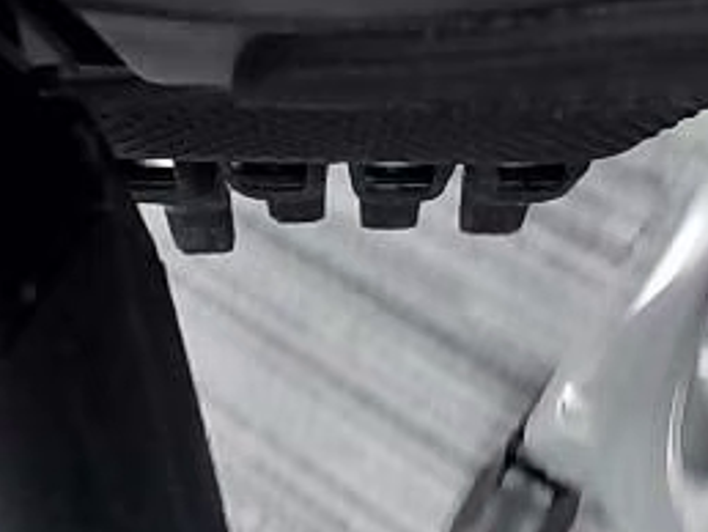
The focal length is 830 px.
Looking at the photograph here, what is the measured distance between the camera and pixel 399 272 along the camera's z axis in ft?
2.086

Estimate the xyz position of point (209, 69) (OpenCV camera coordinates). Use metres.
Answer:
(-0.010, -0.014, 0.061)

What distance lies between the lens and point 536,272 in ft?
2.028

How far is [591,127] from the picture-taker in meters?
0.090

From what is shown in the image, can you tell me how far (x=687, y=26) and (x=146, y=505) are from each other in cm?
4.6

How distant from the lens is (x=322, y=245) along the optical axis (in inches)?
25.77

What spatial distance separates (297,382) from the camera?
61.9cm

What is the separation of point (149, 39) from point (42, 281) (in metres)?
0.020

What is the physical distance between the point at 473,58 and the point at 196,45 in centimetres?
1.9

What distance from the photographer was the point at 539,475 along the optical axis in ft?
1.811

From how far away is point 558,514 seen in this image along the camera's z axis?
0.542 m

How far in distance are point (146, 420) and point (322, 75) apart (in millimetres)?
28

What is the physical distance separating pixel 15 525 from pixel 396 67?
3.9 centimetres

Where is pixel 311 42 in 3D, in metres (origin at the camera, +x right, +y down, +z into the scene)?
(-0.003, -0.015, 0.057)

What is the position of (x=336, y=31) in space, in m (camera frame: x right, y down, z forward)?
(-0.001, -0.015, 0.055)

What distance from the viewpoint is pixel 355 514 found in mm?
580

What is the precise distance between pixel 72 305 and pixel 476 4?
1.18 inches

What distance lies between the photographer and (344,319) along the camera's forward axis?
63.1 centimetres
